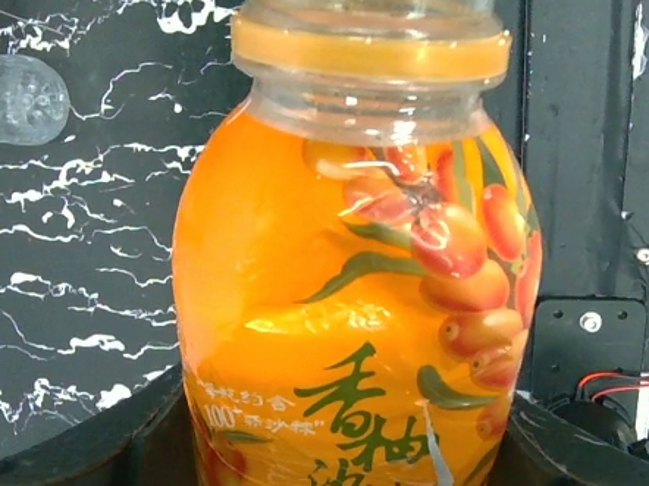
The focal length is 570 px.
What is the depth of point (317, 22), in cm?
7.1
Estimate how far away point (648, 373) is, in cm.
38.5
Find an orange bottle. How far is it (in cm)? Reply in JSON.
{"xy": [357, 244], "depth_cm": 7.5}
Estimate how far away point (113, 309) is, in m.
0.47
